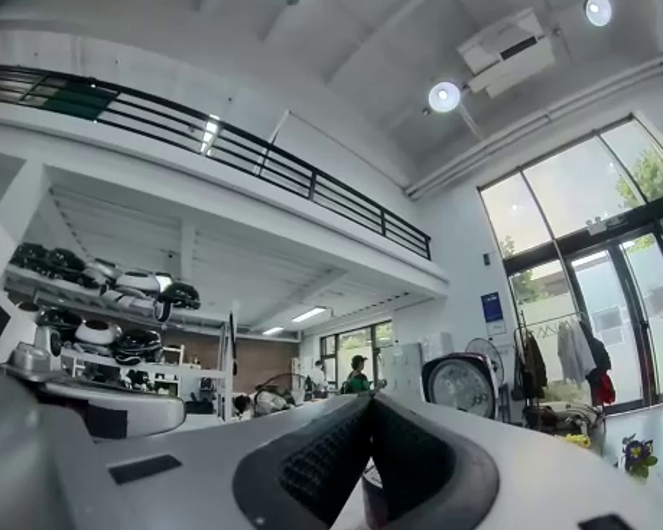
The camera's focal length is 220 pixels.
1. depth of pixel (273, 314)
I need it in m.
4.728 m
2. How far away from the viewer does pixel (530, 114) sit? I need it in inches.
94.2 in
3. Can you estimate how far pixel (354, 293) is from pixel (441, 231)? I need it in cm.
213.6 cm
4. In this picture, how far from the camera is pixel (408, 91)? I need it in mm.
3400 mm
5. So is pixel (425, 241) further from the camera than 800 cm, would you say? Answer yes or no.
no
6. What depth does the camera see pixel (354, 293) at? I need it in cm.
418.0 cm
